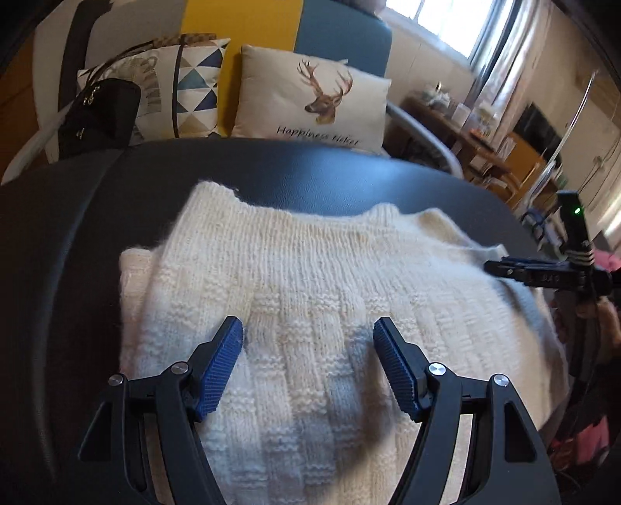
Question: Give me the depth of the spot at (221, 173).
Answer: Its depth is about 23.2 centimeters.

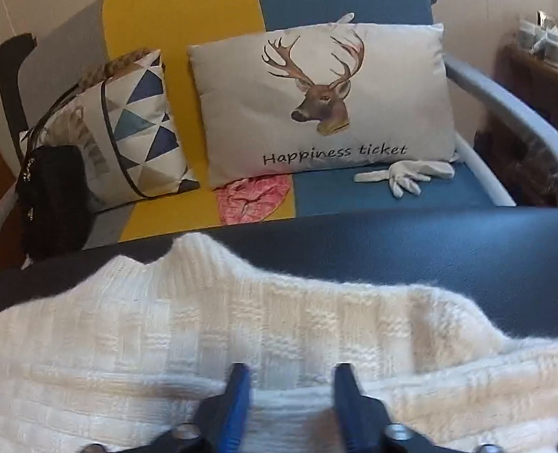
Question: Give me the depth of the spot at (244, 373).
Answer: Its depth is about 10.6 centimeters.

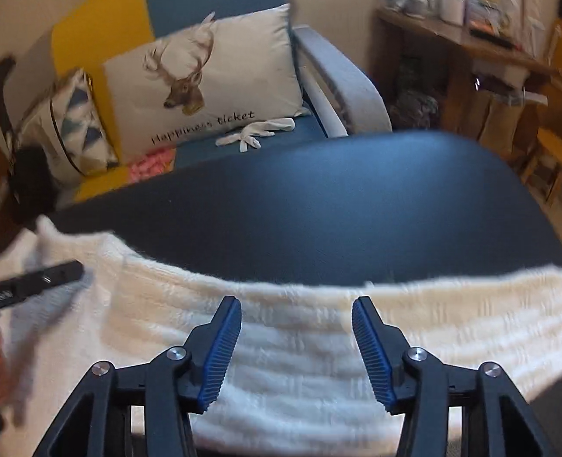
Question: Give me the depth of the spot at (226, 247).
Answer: Its depth is about 20.8 centimeters.

